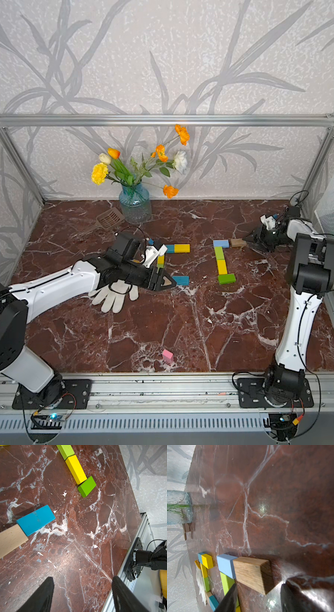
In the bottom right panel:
<question>Is the light blue block at (226, 565) less than 4.8 centimetres from the gripper's fingertips? Write 1 for yes and 0 for no.</question>
<answer>0</answer>
<question>How should I move — left/right, up/down — so the gripper aims at the wooden block at (252, 574)? I need it in cm.</question>
<answer>left: 0.8 centimetres, then up: 0.1 centimetres</answer>
<question>How far is the wooden block at (252, 574) beyond where the jaws currently end, along the gripper axis? I need it in cm.</question>
<answer>about 1.5 centimetres</answer>
